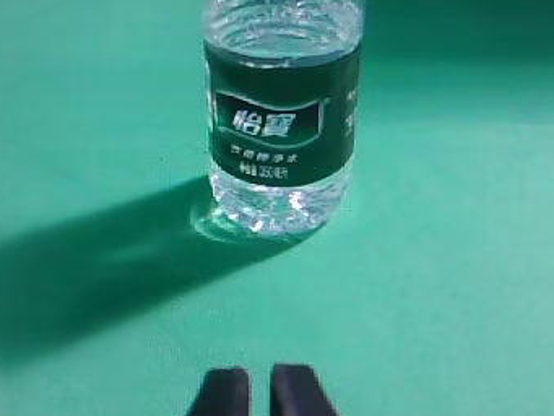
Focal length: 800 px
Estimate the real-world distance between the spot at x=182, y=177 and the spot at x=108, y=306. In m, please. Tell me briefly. Approximately 0.085 m.
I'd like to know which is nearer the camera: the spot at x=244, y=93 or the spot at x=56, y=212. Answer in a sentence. The spot at x=244, y=93 is closer to the camera.
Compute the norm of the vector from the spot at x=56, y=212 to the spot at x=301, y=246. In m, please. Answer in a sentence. It's about 0.109 m.
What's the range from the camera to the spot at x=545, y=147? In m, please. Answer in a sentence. It's roughly 0.385 m from the lens.
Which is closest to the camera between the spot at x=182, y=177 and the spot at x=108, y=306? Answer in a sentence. The spot at x=108, y=306 sits closer.
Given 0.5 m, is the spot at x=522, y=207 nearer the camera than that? Yes
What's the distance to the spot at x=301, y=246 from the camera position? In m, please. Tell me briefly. Around 0.330 m.
